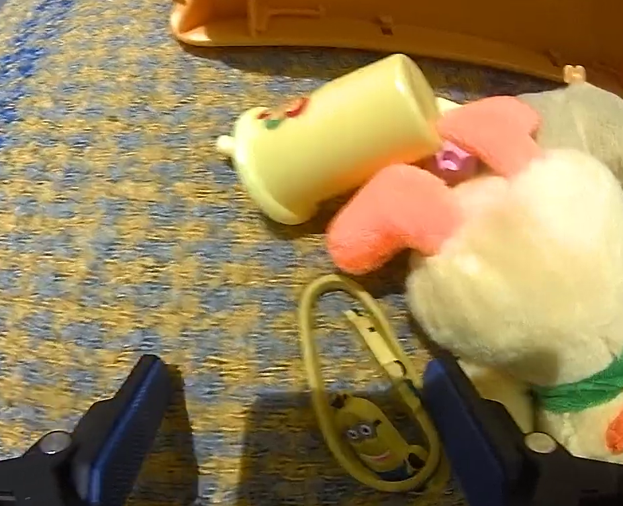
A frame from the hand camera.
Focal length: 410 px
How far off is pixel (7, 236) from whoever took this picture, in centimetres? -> 13.2 centimetres
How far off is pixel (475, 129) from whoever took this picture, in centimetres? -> 10.1 centimetres
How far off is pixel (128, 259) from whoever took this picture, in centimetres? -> 13.2 centimetres
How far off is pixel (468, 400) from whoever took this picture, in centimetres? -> 8.7 centimetres
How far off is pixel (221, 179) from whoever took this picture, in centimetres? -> 14.5 centimetres
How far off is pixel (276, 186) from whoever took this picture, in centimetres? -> 11.7 centimetres
